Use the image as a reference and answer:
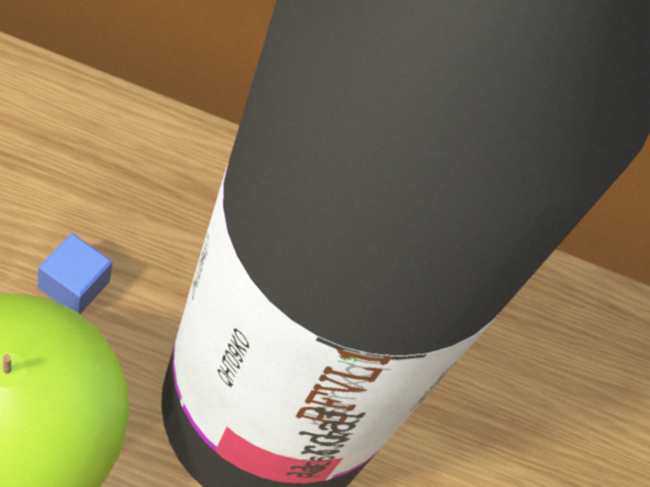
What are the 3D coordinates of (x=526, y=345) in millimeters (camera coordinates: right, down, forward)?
(88, 45, 481)

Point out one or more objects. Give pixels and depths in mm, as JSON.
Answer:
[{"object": "cube", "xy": [74, 273], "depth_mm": 425}]

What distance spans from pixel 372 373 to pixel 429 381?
0.028 meters

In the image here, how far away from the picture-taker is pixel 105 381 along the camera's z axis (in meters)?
0.363

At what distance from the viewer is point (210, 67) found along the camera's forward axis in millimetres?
1404

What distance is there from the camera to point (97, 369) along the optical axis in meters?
0.362

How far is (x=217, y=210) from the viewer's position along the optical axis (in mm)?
308

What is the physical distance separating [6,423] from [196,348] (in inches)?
2.45

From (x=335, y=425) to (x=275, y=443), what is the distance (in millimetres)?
29

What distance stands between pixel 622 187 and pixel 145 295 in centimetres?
112.7

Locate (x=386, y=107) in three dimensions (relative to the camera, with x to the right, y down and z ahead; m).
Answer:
(0.012, -0.027, 0.215)

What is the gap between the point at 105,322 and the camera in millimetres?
440

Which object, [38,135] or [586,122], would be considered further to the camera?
[38,135]

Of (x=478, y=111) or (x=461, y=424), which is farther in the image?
(x=461, y=424)

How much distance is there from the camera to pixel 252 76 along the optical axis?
141.3 cm

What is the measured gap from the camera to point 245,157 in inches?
10.58

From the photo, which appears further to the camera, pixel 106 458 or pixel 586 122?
pixel 106 458

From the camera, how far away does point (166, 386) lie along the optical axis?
41.2 centimetres
